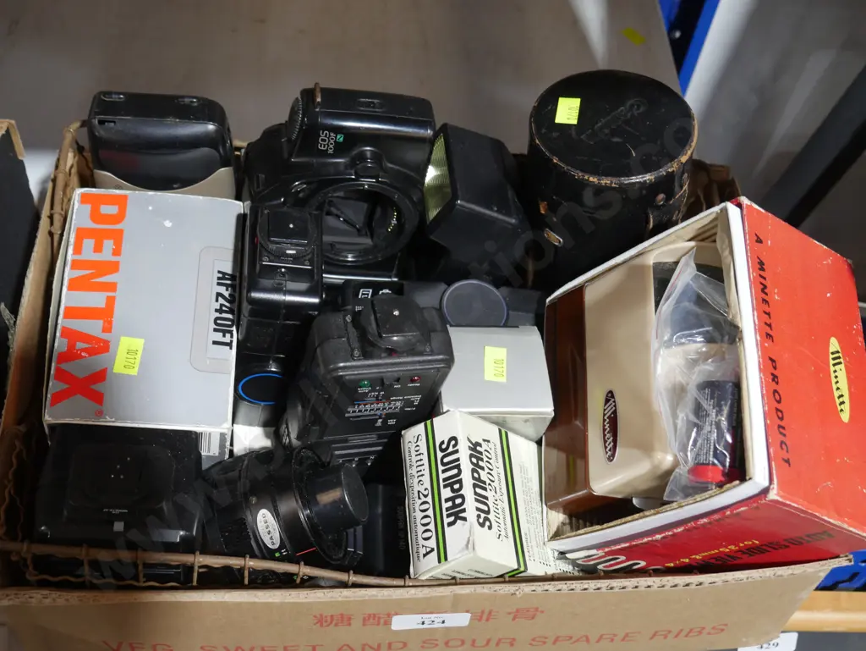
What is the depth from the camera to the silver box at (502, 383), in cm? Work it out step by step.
Edge pixels: (437, 406), (553, 406)
Actual size across the view: about 6.7 cm
Size in the image = 553 - 437 = 116 px
Focal length: about 1100 px
Depth = focal length * actual size / size in the image = 1100 * 6.7 / 116 = 63.5 cm
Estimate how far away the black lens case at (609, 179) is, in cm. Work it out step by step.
Edge pixels: (579, 72), (579, 276)
Actual size across the view: about 12.6 cm
Size in the image = 276 - 72 = 204 px
Depth = focal length * actual size / size in the image = 1100 * 12.6 / 204 = 67.9 cm
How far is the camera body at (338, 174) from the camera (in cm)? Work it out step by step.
Edge pixels: (241, 170), (426, 170)
Actual size across the view: about 11.0 cm
Size in the image = 426 - 241 = 185 px
Depth = focal length * actual size / size in the image = 1100 * 11.0 / 185 = 65.4 cm
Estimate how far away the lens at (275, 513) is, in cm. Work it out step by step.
Edge pixels: (207, 506), (368, 506)
Actual size across the view: about 7.6 cm
Size in the image = 368 - 207 = 161 px
Depth = focal length * actual size / size in the image = 1100 * 7.6 / 161 = 51.9 cm
